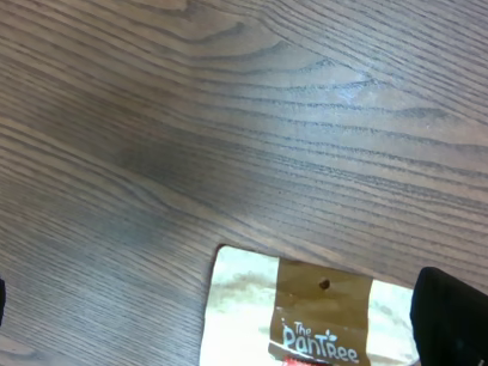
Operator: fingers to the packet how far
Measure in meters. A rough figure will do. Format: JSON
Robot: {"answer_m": 0.22}
